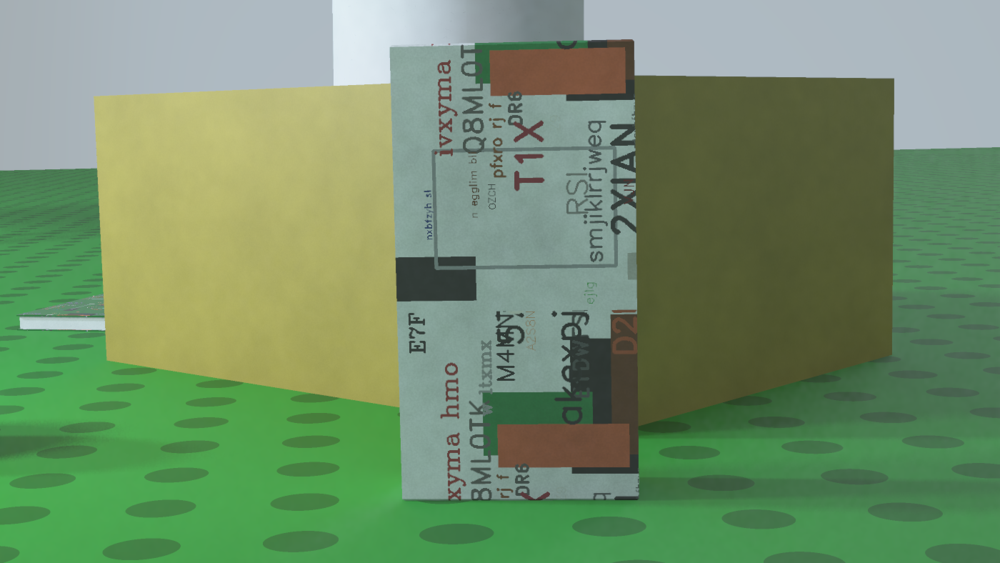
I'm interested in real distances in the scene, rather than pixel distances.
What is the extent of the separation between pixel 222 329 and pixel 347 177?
0.14 m

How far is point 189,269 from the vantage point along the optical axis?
2.956 ft

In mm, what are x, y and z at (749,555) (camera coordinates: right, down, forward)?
(86, 94, 514)

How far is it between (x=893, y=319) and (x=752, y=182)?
333mm

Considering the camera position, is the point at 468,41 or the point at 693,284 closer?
the point at 693,284

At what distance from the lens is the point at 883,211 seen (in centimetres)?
90.8

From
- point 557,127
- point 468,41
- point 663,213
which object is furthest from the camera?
point 468,41

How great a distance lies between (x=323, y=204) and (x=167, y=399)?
5.48 inches

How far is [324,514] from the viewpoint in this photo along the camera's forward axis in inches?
22.81

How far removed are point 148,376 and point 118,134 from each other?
15.5 cm

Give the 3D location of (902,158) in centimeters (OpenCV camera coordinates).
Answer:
(122.3, -37.2, 454.1)

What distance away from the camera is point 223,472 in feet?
2.14

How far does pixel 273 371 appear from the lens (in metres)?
0.86

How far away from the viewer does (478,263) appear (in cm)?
58.4

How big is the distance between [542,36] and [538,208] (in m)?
0.38

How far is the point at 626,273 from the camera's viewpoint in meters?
0.58

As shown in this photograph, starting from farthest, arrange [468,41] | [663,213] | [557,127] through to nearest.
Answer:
[468,41], [663,213], [557,127]

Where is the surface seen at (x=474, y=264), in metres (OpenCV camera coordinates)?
(-0.010, -0.007, 0.584)

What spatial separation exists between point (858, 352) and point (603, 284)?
0.36 m

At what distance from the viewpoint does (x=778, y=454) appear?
665 millimetres

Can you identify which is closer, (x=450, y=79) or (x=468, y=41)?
(x=450, y=79)

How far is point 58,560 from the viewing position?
0.53 meters
